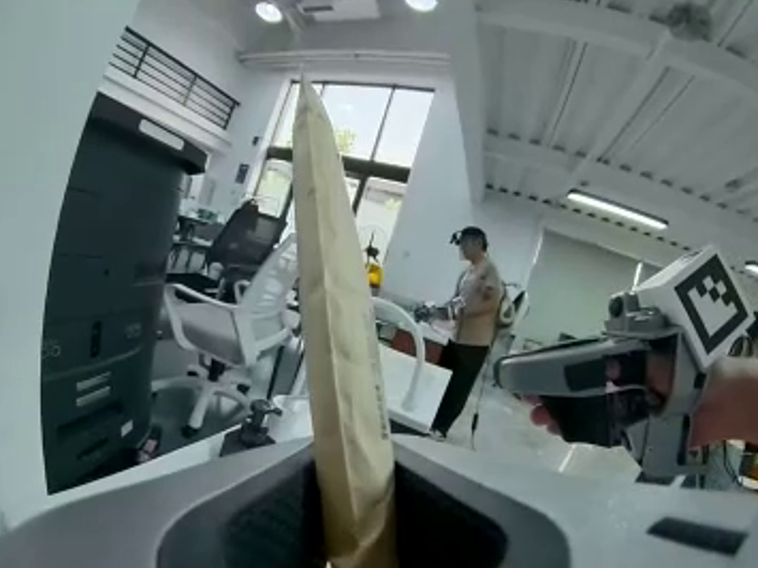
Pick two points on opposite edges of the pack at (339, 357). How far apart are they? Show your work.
Actual span ≈ 2.2 cm
Edge pixels: (303, 362), (379, 353)
Span in the image = √((379 − 303)² + (362 − 353)²) = 77 px
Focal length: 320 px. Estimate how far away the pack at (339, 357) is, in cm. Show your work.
Depth = focal length × actual span ÷ span in the image = 320 × 2.2 ÷ 77 = 9.1 cm
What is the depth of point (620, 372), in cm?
17.4
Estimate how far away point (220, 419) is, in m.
1.340
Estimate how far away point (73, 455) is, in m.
0.557
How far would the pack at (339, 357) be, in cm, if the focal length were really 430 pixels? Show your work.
Depth = focal length × actual span ÷ span in the image = 430 × 2.2 ÷ 77 = 12.3 cm
